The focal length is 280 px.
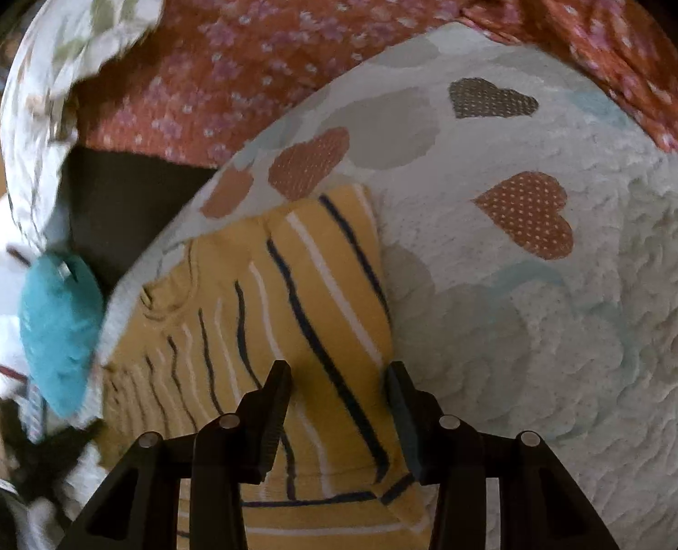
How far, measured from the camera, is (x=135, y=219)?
15.45 inches

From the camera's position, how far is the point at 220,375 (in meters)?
0.17

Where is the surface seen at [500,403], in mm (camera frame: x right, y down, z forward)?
(76, 59, 106)

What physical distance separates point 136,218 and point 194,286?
0.973 feet

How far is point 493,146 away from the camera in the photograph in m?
0.16

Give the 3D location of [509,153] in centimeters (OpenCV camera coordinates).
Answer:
(11.3, -8.3, 15.0)

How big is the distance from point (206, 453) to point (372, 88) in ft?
1.04

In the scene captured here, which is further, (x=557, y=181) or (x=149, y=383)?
(x=149, y=383)

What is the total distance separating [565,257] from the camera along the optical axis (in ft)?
0.37

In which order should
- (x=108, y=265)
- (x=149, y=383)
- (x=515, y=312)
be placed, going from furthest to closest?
(x=108, y=265), (x=149, y=383), (x=515, y=312)

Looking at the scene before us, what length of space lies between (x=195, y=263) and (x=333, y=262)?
0.15 m

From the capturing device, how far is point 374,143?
8.21 inches

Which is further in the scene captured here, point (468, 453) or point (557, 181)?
point (557, 181)

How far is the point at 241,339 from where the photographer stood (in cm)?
16.8

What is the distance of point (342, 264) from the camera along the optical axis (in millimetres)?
150

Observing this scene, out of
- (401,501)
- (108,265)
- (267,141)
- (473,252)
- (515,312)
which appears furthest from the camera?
(108,265)

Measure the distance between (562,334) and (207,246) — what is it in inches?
10.38

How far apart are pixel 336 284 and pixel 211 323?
114 mm

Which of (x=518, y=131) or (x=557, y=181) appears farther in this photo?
(x=518, y=131)

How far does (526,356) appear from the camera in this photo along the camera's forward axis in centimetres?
10.9

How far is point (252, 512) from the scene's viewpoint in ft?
0.40

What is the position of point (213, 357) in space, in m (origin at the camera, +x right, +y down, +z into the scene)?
(-0.090, 0.058, 0.182)

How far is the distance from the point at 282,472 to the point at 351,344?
0.08 m
